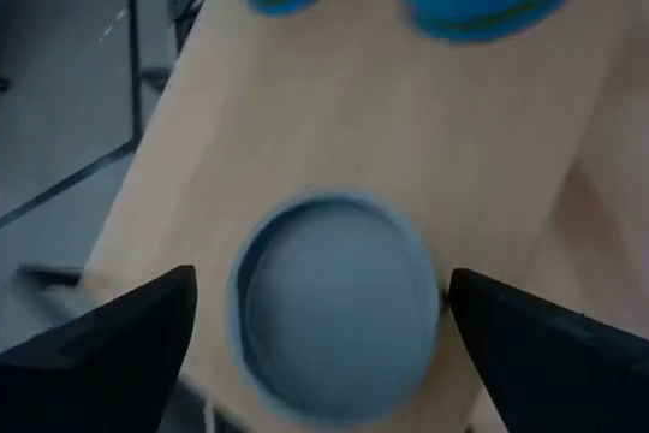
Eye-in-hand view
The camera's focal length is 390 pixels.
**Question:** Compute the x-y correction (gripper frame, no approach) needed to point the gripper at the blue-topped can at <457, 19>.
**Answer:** Right: 4.2 cm, up: 7.4 cm

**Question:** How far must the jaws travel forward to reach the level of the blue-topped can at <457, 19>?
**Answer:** Approx. 4.6 cm

